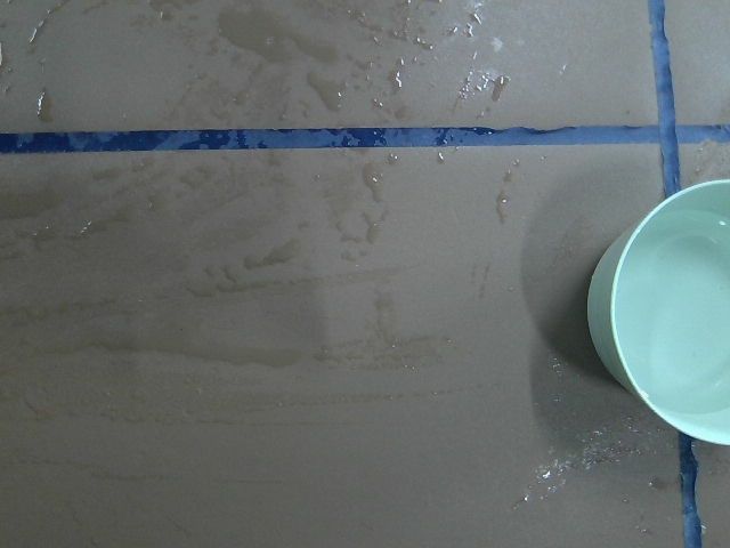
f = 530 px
I'd like the distance from the camera to point (267,234). In meters, please. 0.269
How far does point (402,405) lie from the point of view of this shot? In meters, please. 0.270
How far back from the lens is point (88,161)? In meters, please. 0.264
What's the spatial distance between point (365,528) and point (402,405)? In meters, please. 0.063
How far is point (207,196) from me, looking through this camera? In meters, please. 0.268
Need depth of point (273,428) from the camera. In meters, please. 0.264
Estimate the distance that separates point (398,421) and point (88,161). In meters, please. 0.203
Report the depth value at point (365,528). In meters, please. 0.265
